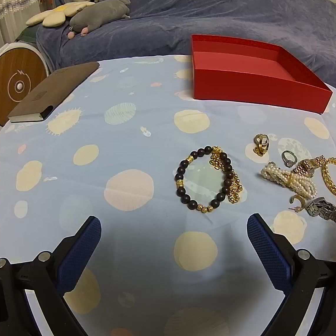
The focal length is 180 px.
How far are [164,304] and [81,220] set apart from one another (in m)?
0.104

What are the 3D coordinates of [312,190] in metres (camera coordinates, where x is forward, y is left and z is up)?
(0.143, -0.150, -0.024)

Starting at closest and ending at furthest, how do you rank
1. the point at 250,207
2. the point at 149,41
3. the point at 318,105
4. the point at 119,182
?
the point at 250,207, the point at 119,182, the point at 318,105, the point at 149,41

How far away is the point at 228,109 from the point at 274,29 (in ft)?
3.035

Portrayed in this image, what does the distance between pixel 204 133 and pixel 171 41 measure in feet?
2.328

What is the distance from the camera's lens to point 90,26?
0.724 meters

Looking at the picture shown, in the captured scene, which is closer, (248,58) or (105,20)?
(248,58)

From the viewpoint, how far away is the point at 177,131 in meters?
0.211

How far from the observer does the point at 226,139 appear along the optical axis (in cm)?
19.9

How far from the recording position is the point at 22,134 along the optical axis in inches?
9.69

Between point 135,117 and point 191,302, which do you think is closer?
point 191,302

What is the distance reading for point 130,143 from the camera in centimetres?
20.6

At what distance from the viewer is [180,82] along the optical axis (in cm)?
28.6

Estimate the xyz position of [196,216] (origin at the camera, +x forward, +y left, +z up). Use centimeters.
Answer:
(14.8, -2.4, -4.1)

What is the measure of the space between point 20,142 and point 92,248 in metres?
0.266

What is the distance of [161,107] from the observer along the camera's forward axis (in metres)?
0.244

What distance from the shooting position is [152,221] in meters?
0.149

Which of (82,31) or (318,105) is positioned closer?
(318,105)

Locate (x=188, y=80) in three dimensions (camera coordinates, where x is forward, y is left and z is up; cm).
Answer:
(29.0, -3.4, 15.4)

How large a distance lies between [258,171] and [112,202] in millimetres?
148

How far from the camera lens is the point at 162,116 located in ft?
0.756

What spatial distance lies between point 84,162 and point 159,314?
171mm

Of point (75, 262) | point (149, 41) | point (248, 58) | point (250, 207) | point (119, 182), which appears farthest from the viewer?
point (149, 41)
